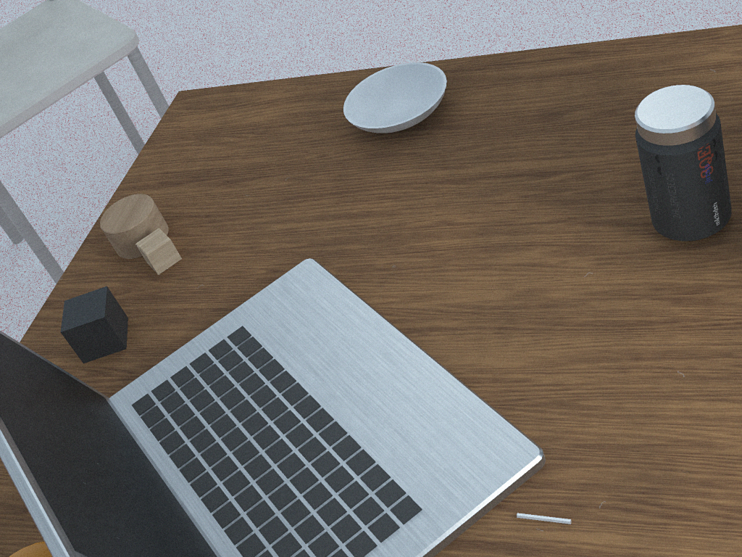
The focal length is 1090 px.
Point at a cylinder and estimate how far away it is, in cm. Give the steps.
Pixel: (131, 223)
Endpoints: (109, 241), (158, 210)
Apparent size = √((158 − 109)² + (241 − 210)²) = 58 px
Actual size ≈ 5.5 cm
Depth = focal length × actual size / apparent size = 1090 × 5.5 / 58 = 103.4 cm
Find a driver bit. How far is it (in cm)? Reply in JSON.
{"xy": [544, 518], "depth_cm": 69.6}
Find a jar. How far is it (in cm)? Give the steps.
Pixel: (683, 162)
Endpoints: (672, 85), (692, 240)
Apparent size = √((692 − 672)² + (240 − 85)²) = 156 px
Actual size ≈ 11.8 cm
Depth = focal length × actual size / apparent size = 1090 × 11.8 / 156 = 82.4 cm
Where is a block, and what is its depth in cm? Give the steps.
Pixel: (159, 251)
Endpoints: (148, 235), (169, 267)
Apparent size = √((169 − 148)² + (267 − 235)²) = 38 px
Actual size ≈ 3.6 cm
Depth = focal length × actual size / apparent size = 1090 × 3.6 / 38 = 103.3 cm
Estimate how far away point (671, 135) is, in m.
0.765
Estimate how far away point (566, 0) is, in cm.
266.5
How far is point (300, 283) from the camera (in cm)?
92.7
